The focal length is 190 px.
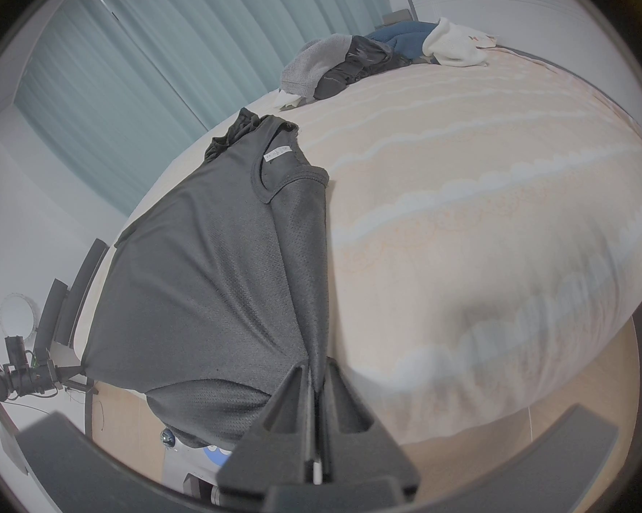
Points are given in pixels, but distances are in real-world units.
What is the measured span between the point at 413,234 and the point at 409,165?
60 millimetres

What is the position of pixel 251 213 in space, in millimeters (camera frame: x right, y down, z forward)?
(-62, -39, 160)

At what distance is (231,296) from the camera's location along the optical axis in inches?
4.60

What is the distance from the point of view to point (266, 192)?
0.537ft

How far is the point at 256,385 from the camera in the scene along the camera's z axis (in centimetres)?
8.0

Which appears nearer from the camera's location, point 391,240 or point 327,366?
point 327,366

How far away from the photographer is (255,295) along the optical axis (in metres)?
0.110

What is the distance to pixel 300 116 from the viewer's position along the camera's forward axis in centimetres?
28.2

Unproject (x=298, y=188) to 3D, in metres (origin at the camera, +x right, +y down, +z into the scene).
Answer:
(-0.014, -0.045, 0.121)

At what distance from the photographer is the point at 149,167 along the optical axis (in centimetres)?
137.3

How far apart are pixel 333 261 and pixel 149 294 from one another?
8.35 inches

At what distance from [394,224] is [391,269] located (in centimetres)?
2.7

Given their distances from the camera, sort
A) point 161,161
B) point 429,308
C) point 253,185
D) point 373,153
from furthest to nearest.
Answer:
1. point 161,161
2. point 253,185
3. point 373,153
4. point 429,308

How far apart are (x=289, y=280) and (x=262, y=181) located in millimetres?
133

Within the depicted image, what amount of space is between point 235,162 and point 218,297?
0.239 m

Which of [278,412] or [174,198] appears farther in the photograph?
[174,198]

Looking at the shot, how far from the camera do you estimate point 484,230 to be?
0.076m

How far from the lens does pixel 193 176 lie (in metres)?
0.341

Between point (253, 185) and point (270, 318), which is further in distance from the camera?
point (253, 185)

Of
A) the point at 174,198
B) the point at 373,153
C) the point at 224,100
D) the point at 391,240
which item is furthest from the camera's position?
the point at 224,100

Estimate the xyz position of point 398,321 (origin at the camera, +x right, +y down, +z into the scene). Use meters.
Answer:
(0.033, 0.027, 0.074)

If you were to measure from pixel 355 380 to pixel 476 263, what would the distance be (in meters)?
0.075

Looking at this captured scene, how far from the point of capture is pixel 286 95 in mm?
325
